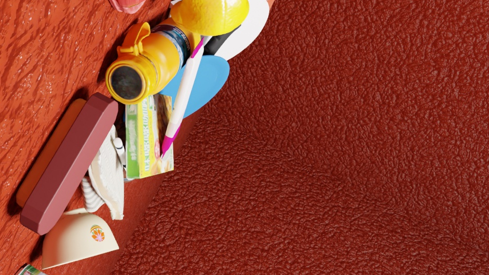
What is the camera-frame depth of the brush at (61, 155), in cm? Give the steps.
Edges: (103, 94), (26, 226)
Real span across the line of sight ≈ 17.8 cm
Span in pixels = √((103 - 26)² + (226 - 94)²) = 153 px
Focal length ≈ 480 px
Depth = focal length × real span / span in pixels = 480 × 17.8 / 153 = 55.8 cm
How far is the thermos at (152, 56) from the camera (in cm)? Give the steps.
Edges: (172, 19), (117, 101)
Real span across the line of sight ≈ 14.2 cm
Span in pixels = √((172 - 117)² + (101 - 19)²) = 99 px
Depth = focal length × real span / span in pixels = 480 × 14.2 / 99 = 68.8 cm
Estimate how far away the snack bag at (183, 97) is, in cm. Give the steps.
Edges: (201, 38), (164, 154)
Real span across the line of sight ≈ 19.1 cm
Span in pixels = √((201 - 164)² + (154 - 38)²) = 122 px
Depth = focal length × real span / span in pixels = 480 × 19.1 / 122 = 75.1 cm
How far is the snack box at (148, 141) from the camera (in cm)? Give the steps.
Edges: (147, 96), (150, 176)
Real span across the line of sight ≈ 12.9 cm
Span in pixels = √((150 - 147)² + (176 - 96)²) = 80 px
Depth = focal length × real span / span in pixels = 480 × 12.9 / 80 = 77.4 cm
